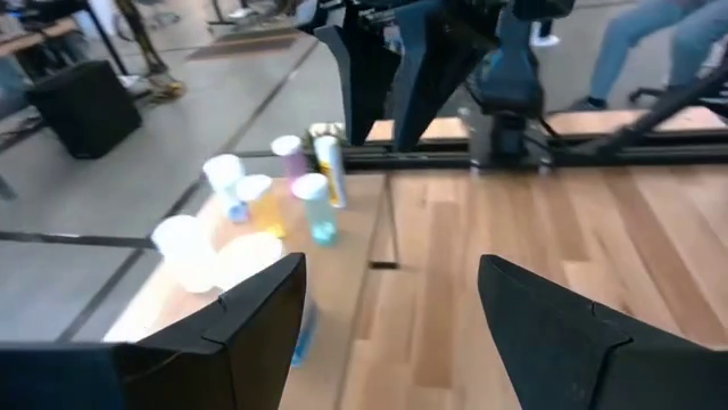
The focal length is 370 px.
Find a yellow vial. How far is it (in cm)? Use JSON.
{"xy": [254, 189], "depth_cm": 31.4}
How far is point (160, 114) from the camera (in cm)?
341.3
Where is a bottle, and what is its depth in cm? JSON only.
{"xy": [327, 148], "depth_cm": 32.6}
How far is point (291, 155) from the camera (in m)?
0.355
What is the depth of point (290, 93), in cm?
330.1
